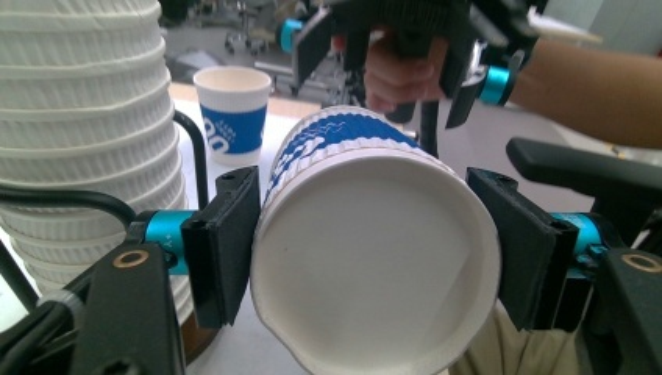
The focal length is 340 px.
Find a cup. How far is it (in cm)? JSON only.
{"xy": [234, 103], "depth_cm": 33.4}
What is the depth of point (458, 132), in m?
2.20
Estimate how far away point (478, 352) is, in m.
0.34
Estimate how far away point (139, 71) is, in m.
0.13
